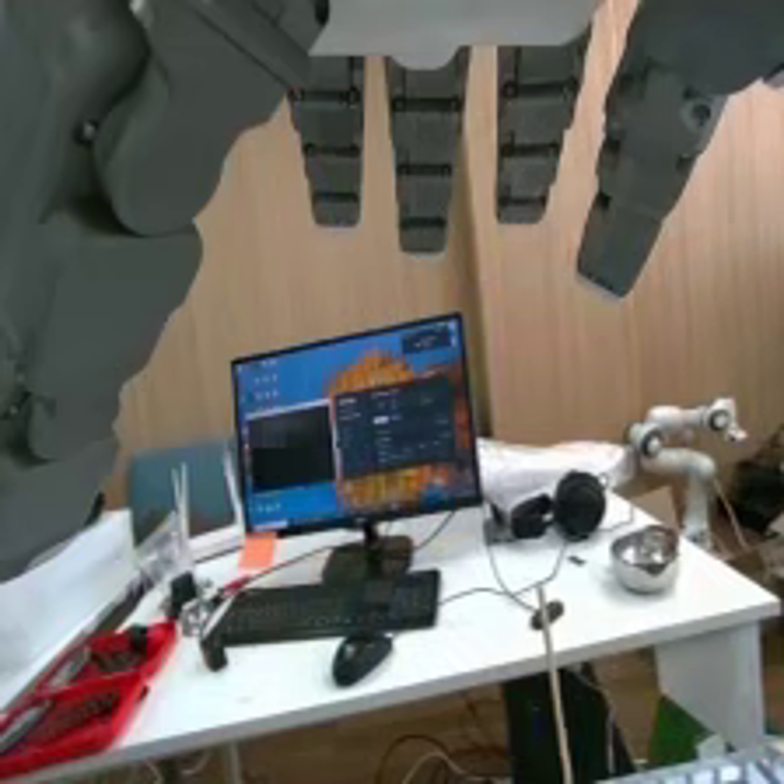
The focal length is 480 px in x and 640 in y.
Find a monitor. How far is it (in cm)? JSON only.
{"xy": [376, 425], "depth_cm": 108.6}
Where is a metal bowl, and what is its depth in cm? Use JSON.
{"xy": [642, 561], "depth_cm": 81.1}
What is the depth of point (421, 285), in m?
2.779
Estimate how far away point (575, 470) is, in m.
1.081
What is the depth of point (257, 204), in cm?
270.1
